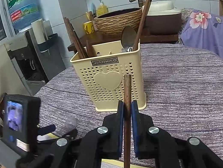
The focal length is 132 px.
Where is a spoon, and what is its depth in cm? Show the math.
Location: (127, 40)
Edges: (124, 49), (131, 27)
Span in the image = √((131 − 124)² + (49 − 27)²) = 23 px
Real span ≈ 5.1 cm
Depth = focal length × real span / span in the image = 132 × 5.1 / 23 = 29.3 cm
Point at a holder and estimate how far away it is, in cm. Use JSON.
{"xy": [110, 80], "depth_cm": 26.9}
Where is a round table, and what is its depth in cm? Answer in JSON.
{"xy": [201, 93], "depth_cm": 30.7}
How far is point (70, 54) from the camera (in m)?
1.06
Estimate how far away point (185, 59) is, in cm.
45.8
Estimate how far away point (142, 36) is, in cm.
78.1
